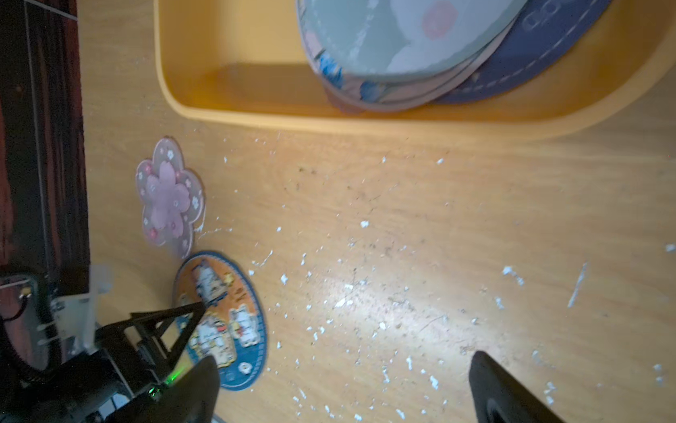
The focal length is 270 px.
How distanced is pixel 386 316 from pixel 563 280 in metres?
0.134

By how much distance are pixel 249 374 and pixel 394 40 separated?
372 millimetres

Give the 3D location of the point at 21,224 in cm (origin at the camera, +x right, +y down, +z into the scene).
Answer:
(-57.5, 2.3, 48.1)

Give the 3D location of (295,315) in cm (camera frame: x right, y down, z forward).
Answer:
(-4.6, 10.6, 29.6)

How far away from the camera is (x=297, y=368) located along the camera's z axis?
11.93 inches

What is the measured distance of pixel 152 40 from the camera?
36.2cm

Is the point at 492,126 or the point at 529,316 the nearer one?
the point at 492,126

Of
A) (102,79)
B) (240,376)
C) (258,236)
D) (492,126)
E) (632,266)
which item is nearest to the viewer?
(492,126)

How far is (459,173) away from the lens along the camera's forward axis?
0.688 ft

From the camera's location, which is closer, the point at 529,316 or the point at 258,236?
the point at 529,316

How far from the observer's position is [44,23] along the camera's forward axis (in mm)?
461

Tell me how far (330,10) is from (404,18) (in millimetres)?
62

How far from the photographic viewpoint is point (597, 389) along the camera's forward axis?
18.6 centimetres

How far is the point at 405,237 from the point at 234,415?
1.100 ft

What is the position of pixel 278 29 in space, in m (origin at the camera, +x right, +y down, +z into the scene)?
(-0.058, -0.166, 0.267)

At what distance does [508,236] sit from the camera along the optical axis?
7.86 inches

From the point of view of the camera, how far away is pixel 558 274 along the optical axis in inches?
7.44

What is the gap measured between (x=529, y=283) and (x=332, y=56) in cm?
22.1

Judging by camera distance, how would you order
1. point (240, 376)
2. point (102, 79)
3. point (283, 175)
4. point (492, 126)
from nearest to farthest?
point (492, 126), point (283, 175), point (240, 376), point (102, 79)

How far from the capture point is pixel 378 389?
26.0 centimetres

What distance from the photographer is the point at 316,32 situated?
0.225 metres

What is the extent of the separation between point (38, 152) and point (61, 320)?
0.395 metres
